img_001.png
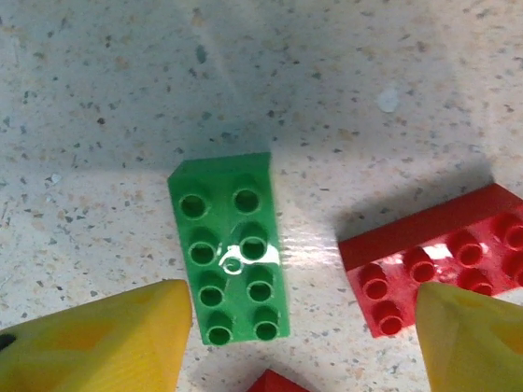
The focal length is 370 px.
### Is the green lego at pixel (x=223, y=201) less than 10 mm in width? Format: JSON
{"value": false}

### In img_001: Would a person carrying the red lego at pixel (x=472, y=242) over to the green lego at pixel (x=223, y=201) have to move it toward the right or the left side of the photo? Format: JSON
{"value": "left"}

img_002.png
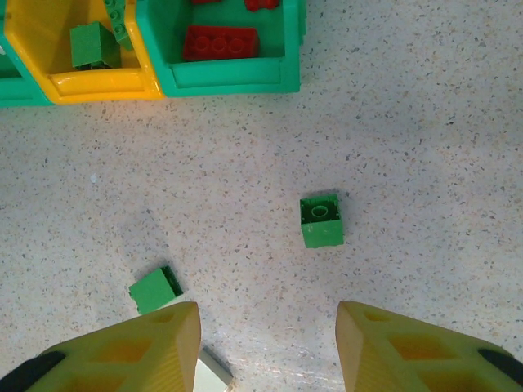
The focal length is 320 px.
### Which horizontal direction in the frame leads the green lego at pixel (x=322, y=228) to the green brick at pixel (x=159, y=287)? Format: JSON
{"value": "left"}

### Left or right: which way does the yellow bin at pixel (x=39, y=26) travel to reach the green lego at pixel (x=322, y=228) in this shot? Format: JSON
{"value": "right"}

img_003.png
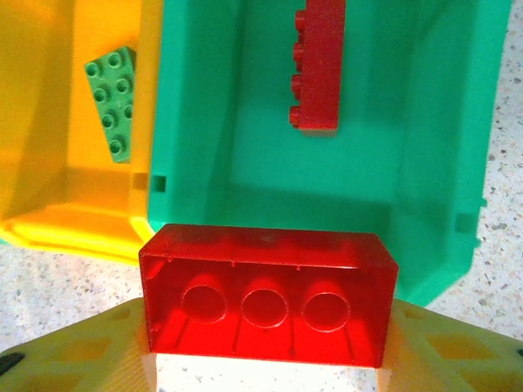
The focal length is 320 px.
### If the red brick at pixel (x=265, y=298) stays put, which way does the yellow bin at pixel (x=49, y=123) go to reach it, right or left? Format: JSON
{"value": "right"}

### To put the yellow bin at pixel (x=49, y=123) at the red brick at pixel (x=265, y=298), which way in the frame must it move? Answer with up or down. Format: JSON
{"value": "down"}

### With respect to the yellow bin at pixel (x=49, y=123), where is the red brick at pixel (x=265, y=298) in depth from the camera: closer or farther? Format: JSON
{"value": "closer"}

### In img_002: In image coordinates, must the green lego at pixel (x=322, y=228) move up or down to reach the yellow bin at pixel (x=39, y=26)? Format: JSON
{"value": "up"}

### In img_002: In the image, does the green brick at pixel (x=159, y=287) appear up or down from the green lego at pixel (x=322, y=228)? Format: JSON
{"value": "down"}

